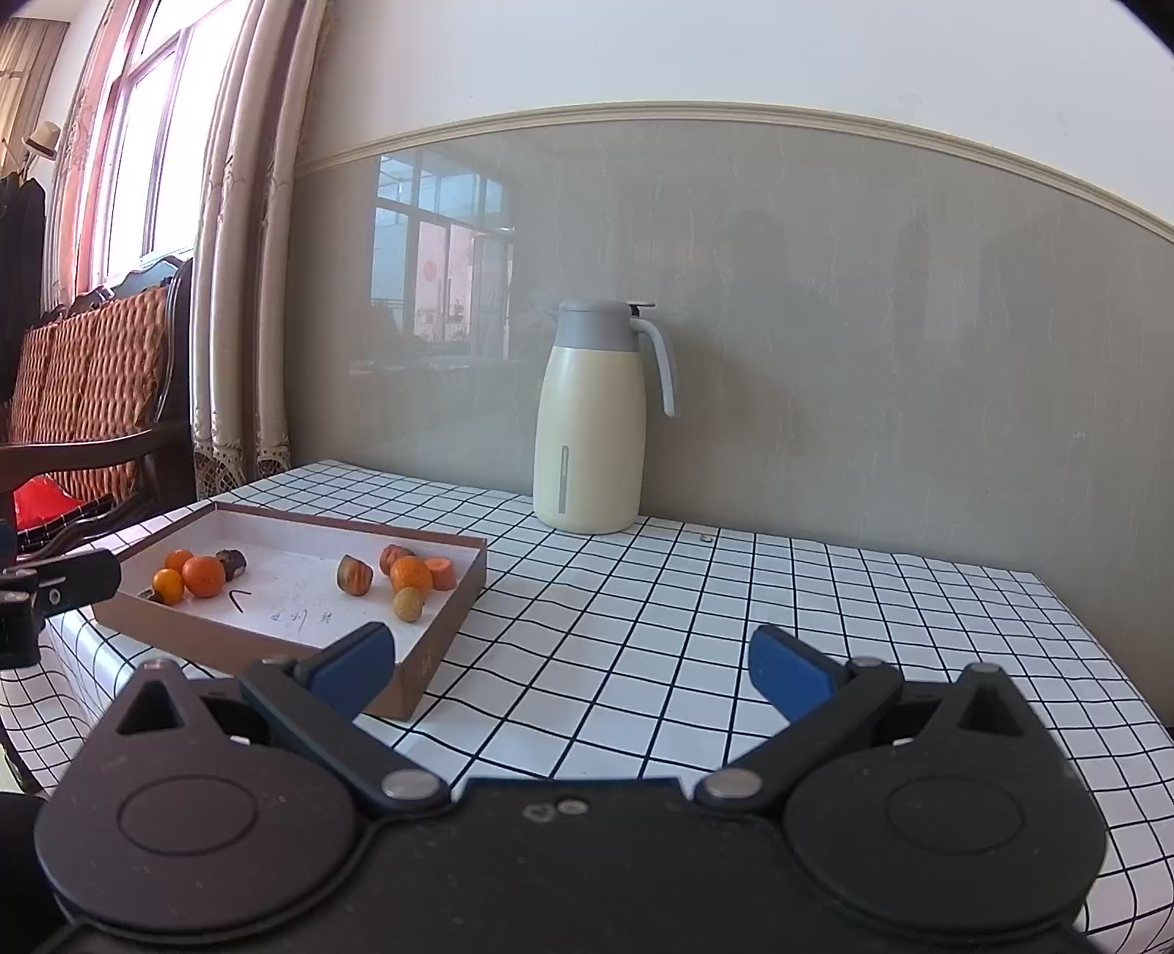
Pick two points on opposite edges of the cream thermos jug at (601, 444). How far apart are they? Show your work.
True size ≈ 27.4 cm
Edge pixels: (589, 534), (622, 301)
Size in the image = √((622 − 589)² + (534 − 301)²) = 235 px
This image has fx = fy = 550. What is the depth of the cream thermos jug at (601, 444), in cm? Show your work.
Depth = focal length × true size / size in the image = 550 × 27.4 / 235 = 64.1 cm
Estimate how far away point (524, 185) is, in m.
0.692
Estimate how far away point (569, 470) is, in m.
0.635
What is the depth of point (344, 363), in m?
0.864
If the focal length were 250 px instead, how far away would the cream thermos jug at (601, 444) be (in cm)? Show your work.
Depth = focal length × true size / size in the image = 250 × 27.4 / 235 = 29.1 cm
